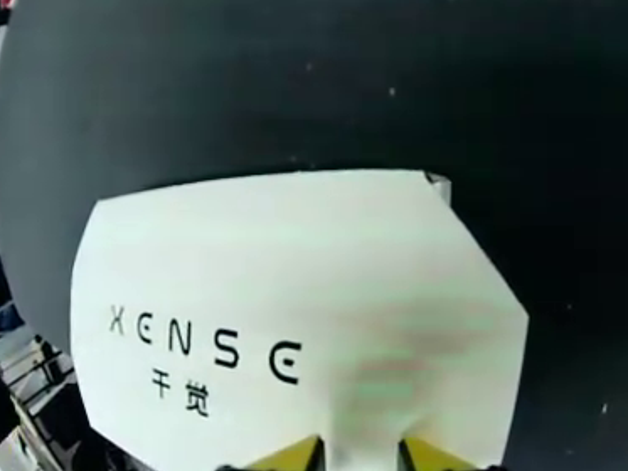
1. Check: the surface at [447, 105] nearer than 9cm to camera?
nope
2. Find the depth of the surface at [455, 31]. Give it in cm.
12.5cm
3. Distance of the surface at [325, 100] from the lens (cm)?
15.8cm
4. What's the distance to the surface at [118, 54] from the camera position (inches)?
8.7in
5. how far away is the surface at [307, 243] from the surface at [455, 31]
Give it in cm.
11.1cm
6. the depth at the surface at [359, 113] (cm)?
15.2cm
